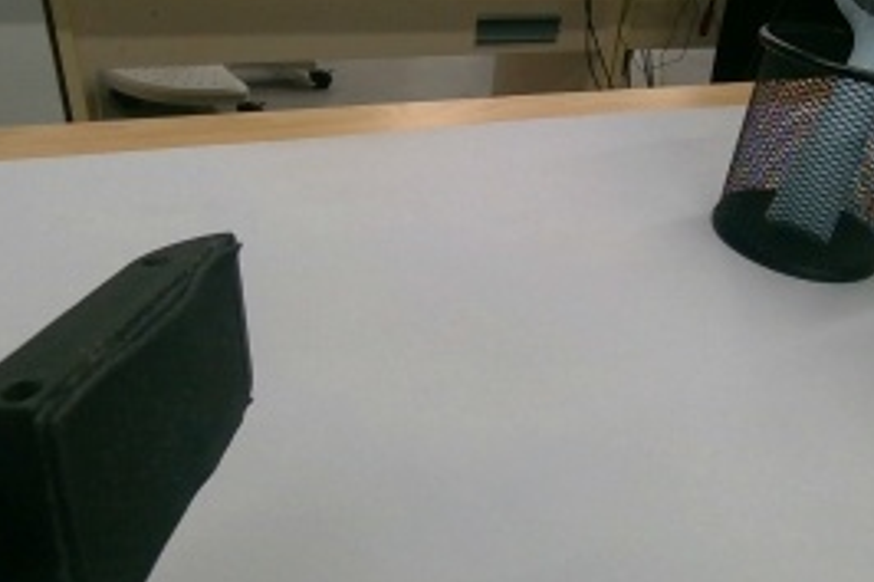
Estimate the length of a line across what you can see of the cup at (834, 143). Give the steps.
Actual size ≈ 9.3 cm
Edge pixels: (794, 275), (857, 71)
Size in pixels = √((857 - 794)² + (275 - 71)²) = 214 px
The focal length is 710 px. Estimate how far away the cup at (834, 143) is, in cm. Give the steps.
Distance from the camera = focal length · actual size / size in pixels = 710 · 9.3 / 214 = 30.9 cm
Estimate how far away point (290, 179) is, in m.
0.347
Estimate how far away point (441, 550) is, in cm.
18.0
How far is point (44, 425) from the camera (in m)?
0.055
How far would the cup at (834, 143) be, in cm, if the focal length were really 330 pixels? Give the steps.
Distance from the camera = focal length · actual size / size in pixels = 330 · 9.3 / 214 = 14.3 cm
